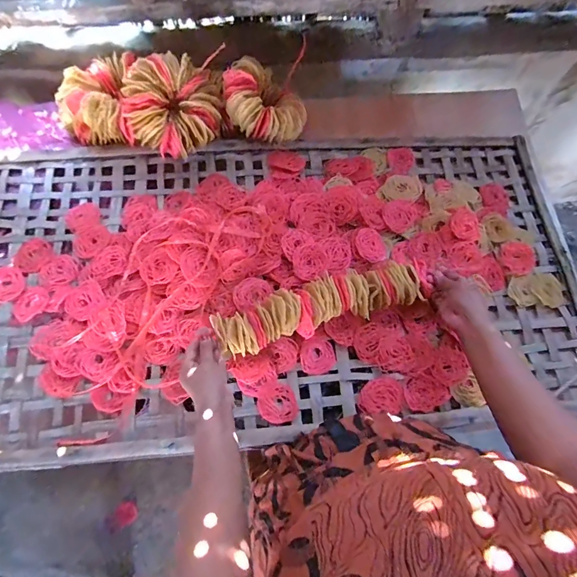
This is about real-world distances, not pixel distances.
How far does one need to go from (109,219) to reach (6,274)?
7.80 inches

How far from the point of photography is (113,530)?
116.8 centimetres

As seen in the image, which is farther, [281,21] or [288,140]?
[281,21]

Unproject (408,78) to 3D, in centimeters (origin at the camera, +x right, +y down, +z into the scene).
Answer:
(29.4, -51.7, 89.8)

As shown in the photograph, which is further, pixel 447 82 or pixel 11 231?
pixel 447 82

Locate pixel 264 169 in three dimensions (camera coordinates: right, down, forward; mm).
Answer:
(-49, -248, 761)

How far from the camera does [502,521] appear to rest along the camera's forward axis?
252 mm

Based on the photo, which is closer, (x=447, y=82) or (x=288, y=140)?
(x=288, y=140)

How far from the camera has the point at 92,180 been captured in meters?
0.734

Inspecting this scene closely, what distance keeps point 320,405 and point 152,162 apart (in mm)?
578

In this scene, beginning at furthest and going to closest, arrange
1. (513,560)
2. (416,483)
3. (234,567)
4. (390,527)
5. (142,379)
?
1. (142,379)
2. (234,567)
3. (416,483)
4. (390,527)
5. (513,560)

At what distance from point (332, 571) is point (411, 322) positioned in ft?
1.581

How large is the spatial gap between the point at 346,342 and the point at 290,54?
2.318ft

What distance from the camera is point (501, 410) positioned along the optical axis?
0.494m

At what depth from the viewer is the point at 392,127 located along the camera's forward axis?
0.864 meters

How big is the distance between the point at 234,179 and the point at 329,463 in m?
0.565

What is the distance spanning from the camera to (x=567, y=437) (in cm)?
43.2

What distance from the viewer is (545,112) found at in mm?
1022

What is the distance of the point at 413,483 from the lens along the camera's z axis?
30.5 centimetres

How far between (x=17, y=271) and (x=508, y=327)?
0.896 metres

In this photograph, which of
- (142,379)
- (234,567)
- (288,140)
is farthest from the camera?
(288,140)

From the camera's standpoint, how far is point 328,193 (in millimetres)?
709

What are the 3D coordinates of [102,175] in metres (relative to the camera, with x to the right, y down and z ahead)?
(-0.378, -0.229, 0.740)
